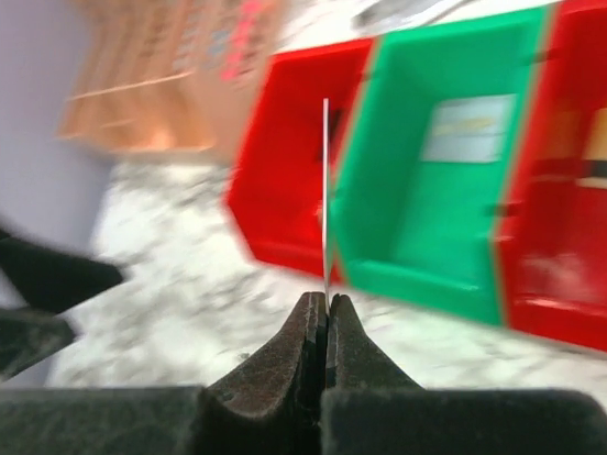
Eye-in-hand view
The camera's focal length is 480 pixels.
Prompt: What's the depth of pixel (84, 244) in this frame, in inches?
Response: Approximately 30.6 in

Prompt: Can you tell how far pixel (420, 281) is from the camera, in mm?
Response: Approximately 295 mm

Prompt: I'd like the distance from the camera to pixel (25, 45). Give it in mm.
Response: Approximately 721 mm

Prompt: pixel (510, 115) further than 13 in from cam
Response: No

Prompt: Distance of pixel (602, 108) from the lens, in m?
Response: Approximately 0.287 m

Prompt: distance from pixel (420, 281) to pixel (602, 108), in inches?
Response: Approximately 6.3 in

